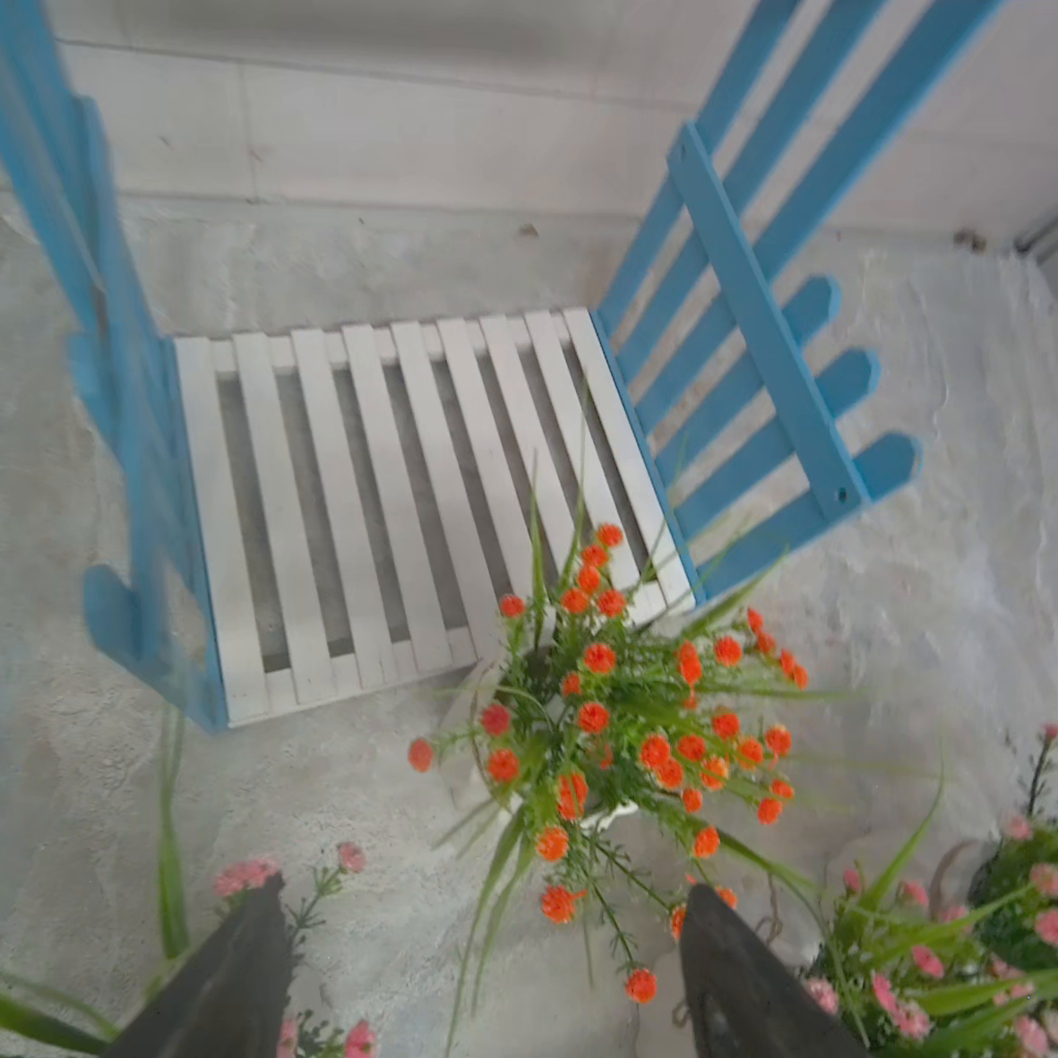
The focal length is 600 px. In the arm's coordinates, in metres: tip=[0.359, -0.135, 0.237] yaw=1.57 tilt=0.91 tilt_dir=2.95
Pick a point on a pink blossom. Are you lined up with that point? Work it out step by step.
Pink blossom: at (1053, 924)
Where the gripper would land, going straight down: (386, 857)
Gap right in the image ≈ 0.269 m
Gap up in the image ≈ -0.024 m
Image right, in the arm's axes = (cos(yaw), sin(yaw)) = (cos(1.57), sin(1.57)) = (0.001, 1.000)
Image up, in the arm's axes = (-sin(yaw), cos(yaw)) = (-1.000, 0.001)
Move = gap right * image right + gap up * image up = 0.269 * (0.001, 1.000) + (-0.024) * (-1.000, 0.001) = (0.024, 0.269) m
Goal = tip + move = (0.359, -0.135) + (0.024, 0.269) = (0.383, 0.134) m
Distance to move = sqrt(0.024^2 + 0.269^2) = 0.270 m
Lined up (within 0.02 m)? 0.270 >= 0.02, so no
